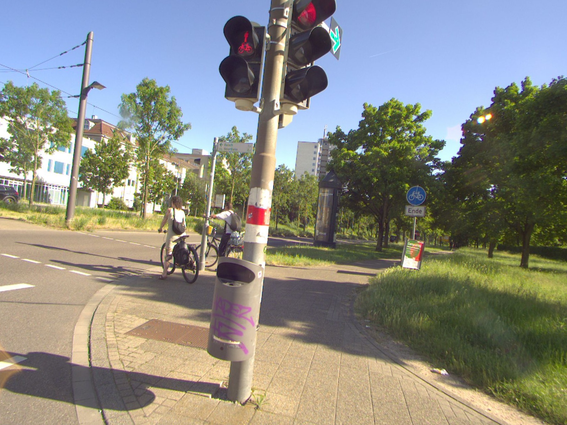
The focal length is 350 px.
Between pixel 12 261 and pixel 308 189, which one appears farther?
pixel 308 189

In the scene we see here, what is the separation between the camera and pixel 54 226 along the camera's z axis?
15.0m

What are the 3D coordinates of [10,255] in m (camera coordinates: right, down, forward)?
(-6.24, 0.96, 7.87)

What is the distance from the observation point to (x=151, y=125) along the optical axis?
65.8ft

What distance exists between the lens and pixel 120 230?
17135 millimetres

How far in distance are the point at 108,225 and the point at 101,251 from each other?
809 centimetres

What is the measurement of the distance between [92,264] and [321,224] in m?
16.6

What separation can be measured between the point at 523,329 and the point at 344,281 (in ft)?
15.1

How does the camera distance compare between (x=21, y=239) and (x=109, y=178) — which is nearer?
(x=21, y=239)

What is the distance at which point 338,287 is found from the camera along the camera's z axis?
28.3 feet

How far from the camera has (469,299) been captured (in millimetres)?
6961

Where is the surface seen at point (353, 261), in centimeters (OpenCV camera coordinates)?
(313, 212, 1558)

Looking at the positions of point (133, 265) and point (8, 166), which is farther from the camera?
point (8, 166)

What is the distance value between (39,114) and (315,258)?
20.3 metres

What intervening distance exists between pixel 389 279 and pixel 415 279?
28.8 inches

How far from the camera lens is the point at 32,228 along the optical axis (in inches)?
548

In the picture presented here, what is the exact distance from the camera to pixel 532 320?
5.92 m

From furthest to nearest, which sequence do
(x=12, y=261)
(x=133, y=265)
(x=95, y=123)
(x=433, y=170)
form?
(x=95, y=123) → (x=433, y=170) → (x=133, y=265) → (x=12, y=261)

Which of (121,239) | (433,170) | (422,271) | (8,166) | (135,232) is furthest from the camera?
(8,166)

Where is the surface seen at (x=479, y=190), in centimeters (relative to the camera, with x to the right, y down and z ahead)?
(1603, -171, 2891)

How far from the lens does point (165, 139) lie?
2184 centimetres

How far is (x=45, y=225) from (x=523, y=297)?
1750cm

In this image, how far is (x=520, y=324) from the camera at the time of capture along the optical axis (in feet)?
18.7
